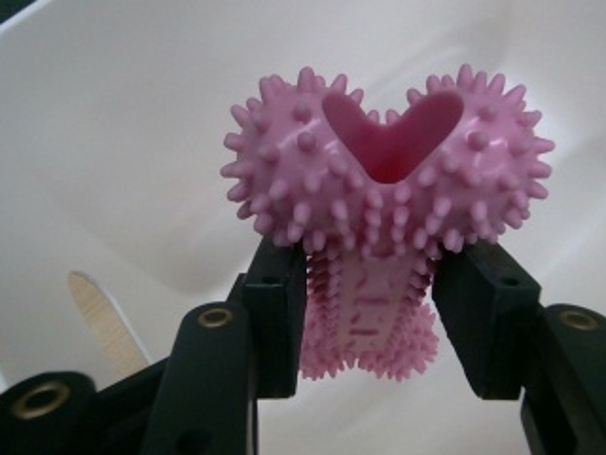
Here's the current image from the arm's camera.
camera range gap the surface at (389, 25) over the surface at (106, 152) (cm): 5.2
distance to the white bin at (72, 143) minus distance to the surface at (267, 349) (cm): 7.7
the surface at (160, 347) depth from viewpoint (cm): 16.4
